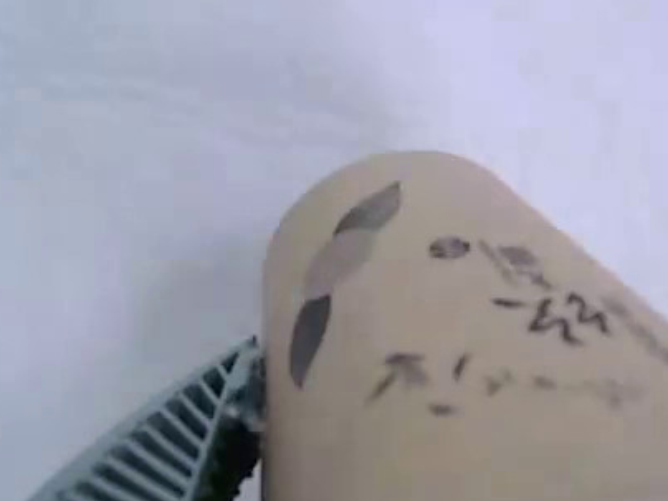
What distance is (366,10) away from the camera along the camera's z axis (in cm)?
17.1

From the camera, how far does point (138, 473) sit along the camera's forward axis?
98mm

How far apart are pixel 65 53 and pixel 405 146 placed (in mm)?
87

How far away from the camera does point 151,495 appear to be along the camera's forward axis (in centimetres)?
9.6

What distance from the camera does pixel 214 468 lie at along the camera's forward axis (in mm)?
104

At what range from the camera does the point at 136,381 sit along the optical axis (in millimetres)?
199

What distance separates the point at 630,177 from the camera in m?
0.171

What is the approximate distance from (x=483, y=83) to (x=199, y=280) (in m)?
0.084

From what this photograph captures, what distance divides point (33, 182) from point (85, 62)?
1.35 inches

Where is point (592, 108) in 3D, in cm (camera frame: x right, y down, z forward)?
(5.7, -3.1, 16.9)

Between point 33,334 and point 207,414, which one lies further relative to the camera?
point 33,334

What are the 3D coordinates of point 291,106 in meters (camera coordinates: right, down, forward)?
(-0.010, -0.034, 0.178)

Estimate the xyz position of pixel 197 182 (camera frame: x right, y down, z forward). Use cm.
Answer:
(-3.4, -1.7, 18.5)

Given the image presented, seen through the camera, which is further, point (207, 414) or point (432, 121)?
point (432, 121)

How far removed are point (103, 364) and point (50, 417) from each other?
0.076ft

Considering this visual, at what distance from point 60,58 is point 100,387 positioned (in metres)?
0.087

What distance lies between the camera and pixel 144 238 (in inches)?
7.48

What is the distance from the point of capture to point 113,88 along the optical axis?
183 mm

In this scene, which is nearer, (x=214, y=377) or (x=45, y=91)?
(x=214, y=377)

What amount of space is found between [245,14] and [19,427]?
0.128 metres

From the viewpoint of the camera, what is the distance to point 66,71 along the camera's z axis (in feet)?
0.601
